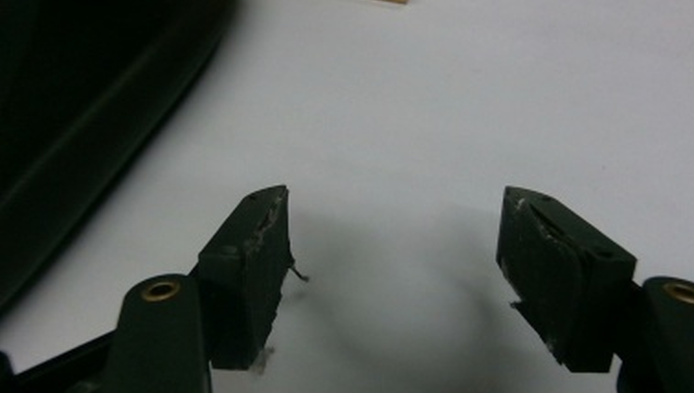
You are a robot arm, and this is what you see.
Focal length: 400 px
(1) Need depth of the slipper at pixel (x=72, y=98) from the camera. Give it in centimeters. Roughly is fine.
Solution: 12 cm
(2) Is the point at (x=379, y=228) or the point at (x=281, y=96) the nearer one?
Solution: the point at (x=379, y=228)
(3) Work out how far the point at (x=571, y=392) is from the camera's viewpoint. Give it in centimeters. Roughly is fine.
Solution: 10 cm
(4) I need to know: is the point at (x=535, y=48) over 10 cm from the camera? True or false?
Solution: true
